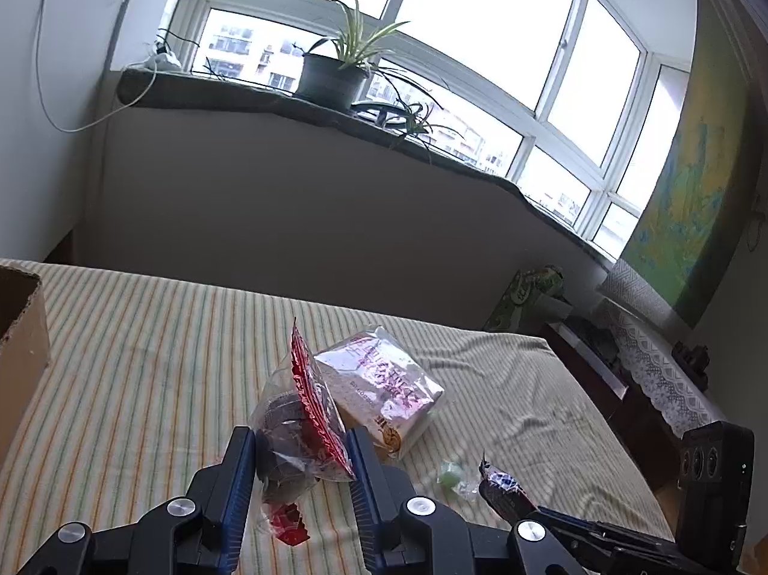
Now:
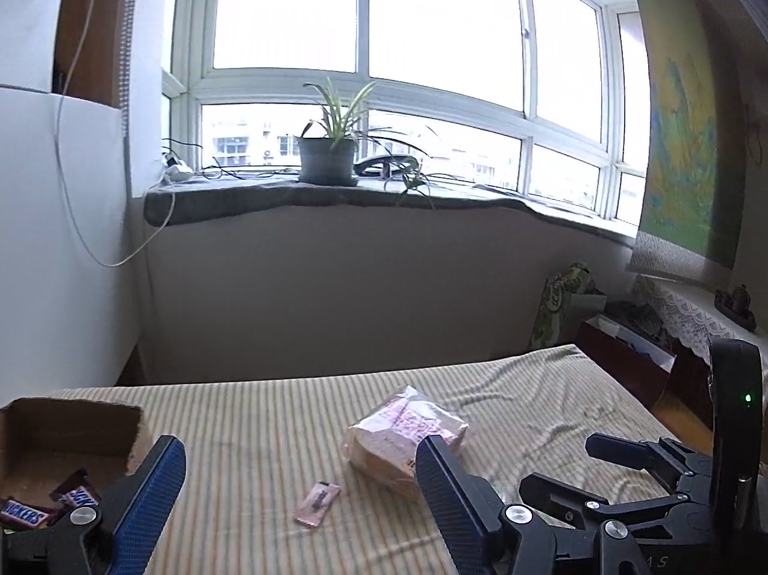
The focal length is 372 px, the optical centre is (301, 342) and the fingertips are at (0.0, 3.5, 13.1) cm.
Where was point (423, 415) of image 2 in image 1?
[397, 364]
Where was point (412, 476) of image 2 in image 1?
[378, 439]
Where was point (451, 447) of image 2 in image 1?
[419, 413]
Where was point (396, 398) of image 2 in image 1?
[366, 337]
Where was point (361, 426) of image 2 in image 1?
[322, 360]
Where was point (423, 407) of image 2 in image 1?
[396, 355]
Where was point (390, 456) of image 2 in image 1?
[353, 406]
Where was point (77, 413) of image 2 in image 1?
out of view
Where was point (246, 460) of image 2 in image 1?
[162, 376]
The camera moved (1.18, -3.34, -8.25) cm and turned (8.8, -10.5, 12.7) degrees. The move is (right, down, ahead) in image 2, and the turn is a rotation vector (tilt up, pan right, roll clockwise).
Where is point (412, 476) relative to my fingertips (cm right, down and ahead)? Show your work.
Match in image 1: (378, 439)
Lens distortion: small
Without the rotation = (378, 439) rotated by (-8.8, 10.5, -12.7) degrees = (488, 481)
Shift in x = 488 - 412 = 76 px
Pixels from centre = 488 - 301 = 187 px
Depth = (focal length × move right - pixels from centre × move ahead) / shift = (372 × 1.18 - 187 × (-8.25)) / 76 = (438.96 - (-1542.75)) / 76 = 1981.71 / 76 = 26.1 cm
Right of the camera ≈ 8.5 cm
Down from the camera ≈ 10.2 cm
Offset = (right, down, depth) - fingertips = (8.5, 10.2, 26.1) - (0.0, 3.5, 13.1) = (8.5, 6.7, 13.0) cm
Between the fingers? no
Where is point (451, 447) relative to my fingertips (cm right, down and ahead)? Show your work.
Match in image 1: (419, 413)
Lens distortion: too large to triangulate
Depth by eye ≈ 31.7 cm
Right of the camera ≈ 14.0 cm
Down from the camera ≈ 9.9 cm
Offset = (right, down, depth) - fingertips = (14.0, 9.9, 31.7) - (0.0, 3.5, 13.1) = (14.0, 6.4, 18.6) cm
Between the fingers? no
